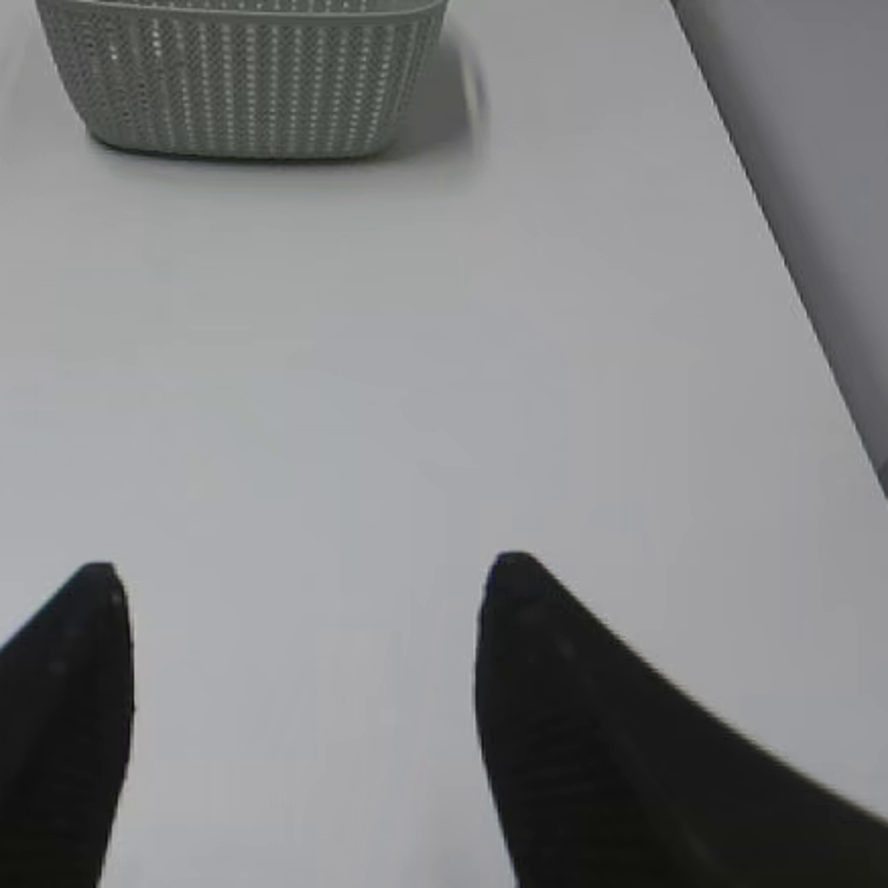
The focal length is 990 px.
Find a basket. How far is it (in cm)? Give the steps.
Pixel: (228, 70)
Opposite edges: (59, 69), (419, 69)
Size in the image = 419 - 59 = 360 px
Real size ≈ 17.0 cm
Depth = focal length * real size / size in the image = 990 * 17.0 / 360 = 46.8 cm
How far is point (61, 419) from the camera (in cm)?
40.6
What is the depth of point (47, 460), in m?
0.39
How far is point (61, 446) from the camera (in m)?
0.40
